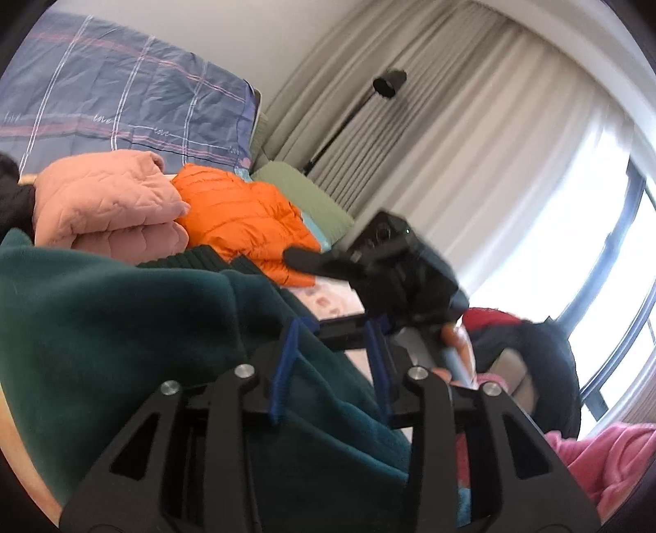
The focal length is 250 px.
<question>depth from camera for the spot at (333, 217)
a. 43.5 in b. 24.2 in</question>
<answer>a.</answer>
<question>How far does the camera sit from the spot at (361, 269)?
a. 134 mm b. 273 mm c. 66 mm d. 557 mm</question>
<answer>a.</answer>
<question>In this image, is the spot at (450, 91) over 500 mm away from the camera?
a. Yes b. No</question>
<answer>a.</answer>
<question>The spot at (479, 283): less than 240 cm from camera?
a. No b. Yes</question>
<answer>b.</answer>
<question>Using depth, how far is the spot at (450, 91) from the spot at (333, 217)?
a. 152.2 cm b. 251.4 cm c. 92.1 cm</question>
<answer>c.</answer>
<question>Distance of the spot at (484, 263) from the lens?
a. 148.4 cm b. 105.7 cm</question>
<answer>b.</answer>
